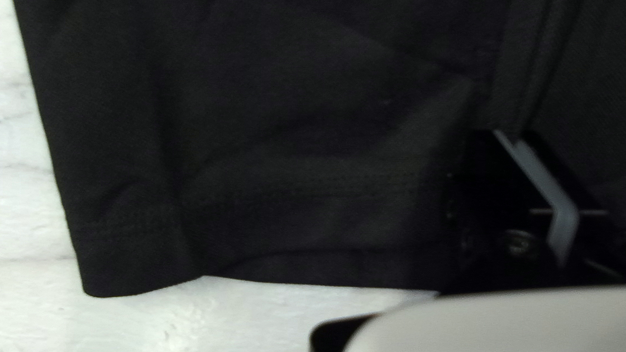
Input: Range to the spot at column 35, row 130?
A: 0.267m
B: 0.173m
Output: B
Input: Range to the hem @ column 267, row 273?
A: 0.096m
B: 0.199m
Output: B
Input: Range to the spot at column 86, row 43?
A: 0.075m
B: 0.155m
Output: B
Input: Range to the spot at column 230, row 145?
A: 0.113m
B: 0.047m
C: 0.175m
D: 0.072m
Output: C
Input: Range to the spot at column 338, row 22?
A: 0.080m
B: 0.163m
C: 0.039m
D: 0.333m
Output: B
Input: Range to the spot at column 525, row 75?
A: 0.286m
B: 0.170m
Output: B
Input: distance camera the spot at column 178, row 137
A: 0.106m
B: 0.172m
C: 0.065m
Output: B
